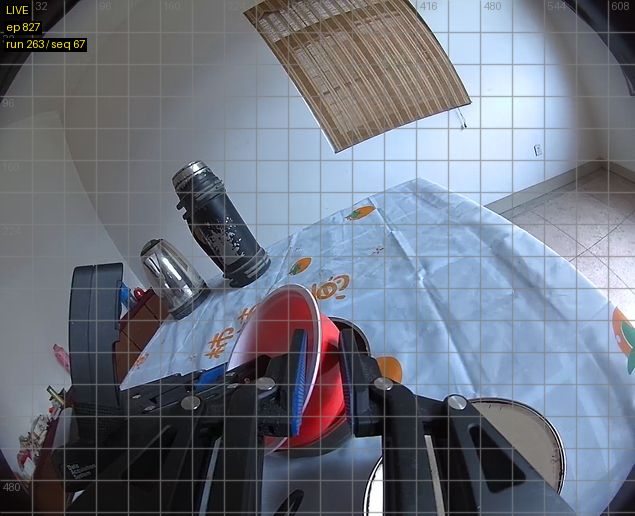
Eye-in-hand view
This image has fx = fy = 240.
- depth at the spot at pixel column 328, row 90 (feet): 4.6
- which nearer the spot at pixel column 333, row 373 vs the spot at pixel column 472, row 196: spot at pixel column 333, row 373
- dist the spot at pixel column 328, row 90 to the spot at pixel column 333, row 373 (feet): 6.1
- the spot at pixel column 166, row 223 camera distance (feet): 6.4
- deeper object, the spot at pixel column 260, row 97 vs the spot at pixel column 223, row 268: spot at pixel column 260, row 97
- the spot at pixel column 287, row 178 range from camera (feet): 5.6
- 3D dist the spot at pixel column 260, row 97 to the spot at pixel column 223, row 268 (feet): 5.0
